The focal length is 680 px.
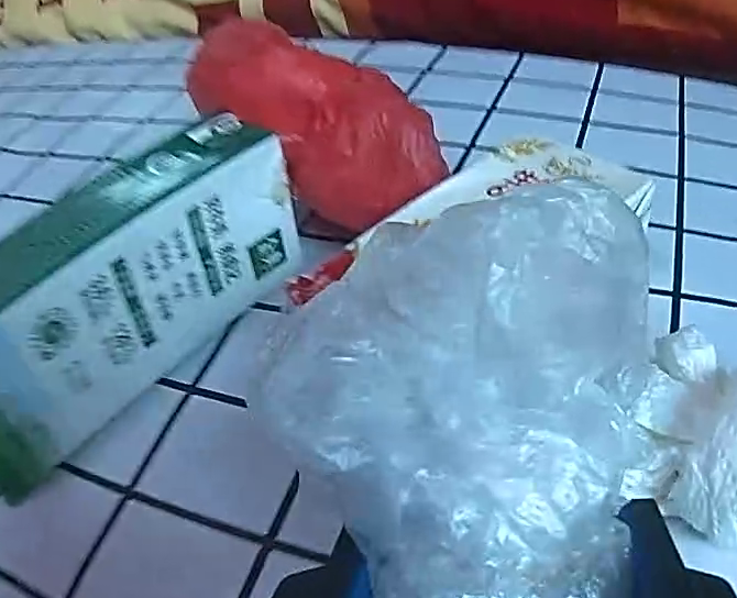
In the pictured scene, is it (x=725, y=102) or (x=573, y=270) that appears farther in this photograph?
(x=725, y=102)

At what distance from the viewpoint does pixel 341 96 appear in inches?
8.26

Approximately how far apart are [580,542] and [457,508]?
1.9 cm

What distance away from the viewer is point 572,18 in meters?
0.368

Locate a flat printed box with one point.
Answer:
[548,169]

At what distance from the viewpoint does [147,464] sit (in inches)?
7.12

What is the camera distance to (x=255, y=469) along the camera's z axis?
0.176 metres

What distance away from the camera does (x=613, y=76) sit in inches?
13.27

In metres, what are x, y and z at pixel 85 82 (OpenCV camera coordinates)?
(-0.197, -0.146, 0.415)

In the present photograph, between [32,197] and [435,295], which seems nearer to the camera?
[435,295]

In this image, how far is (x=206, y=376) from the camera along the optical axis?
0.204m

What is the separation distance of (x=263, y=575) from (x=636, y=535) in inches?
3.69

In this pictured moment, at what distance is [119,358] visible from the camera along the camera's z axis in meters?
0.190

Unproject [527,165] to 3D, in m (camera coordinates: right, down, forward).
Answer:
(0.049, -0.043, 0.207)

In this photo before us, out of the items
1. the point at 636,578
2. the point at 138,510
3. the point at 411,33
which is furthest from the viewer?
the point at 411,33

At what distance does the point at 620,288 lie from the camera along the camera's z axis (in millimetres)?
107

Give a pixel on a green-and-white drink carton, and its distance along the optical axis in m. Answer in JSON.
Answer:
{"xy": [109, 290], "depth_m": 0.180}

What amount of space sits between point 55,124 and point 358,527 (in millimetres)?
361

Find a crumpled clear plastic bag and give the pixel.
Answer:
[481,378]

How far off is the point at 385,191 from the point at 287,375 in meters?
0.109

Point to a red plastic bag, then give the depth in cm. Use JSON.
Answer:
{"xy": [329, 125], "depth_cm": 20.7}
